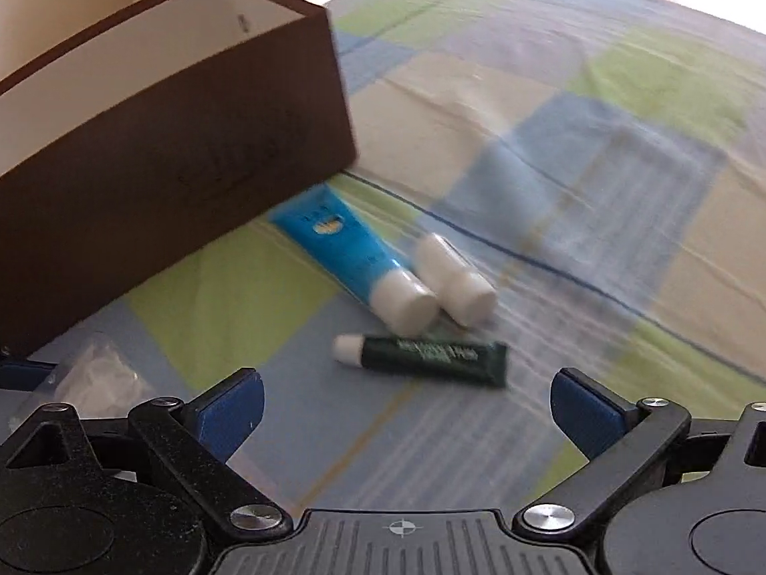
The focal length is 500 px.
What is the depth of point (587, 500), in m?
0.061
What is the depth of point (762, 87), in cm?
36.0
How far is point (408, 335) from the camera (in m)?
0.245
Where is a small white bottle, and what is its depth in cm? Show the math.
Position in the image: (464, 293)
Edges: (417, 244), (487, 317)
Size in the image = sqrt((487 - 417)^2 + (317 - 244)^2) = 101 px
Actual size: about 5.3 cm
Distance = focal length * actual size / size in the image = 500 * 5.3 / 101 = 26.2 cm
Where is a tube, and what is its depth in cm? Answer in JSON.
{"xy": [315, 217], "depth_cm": 31.1}
